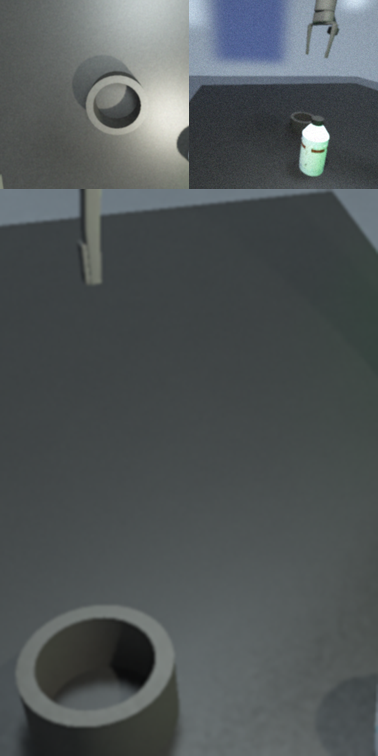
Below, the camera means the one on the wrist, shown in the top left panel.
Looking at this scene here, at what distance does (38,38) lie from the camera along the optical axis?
35.7cm

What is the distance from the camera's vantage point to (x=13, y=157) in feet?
1.38

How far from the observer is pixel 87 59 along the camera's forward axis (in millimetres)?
358

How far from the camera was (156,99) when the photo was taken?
36.4 cm

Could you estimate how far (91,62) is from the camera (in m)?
0.36

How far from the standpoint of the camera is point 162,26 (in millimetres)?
334

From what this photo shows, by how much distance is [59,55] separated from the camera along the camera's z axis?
1.183 ft
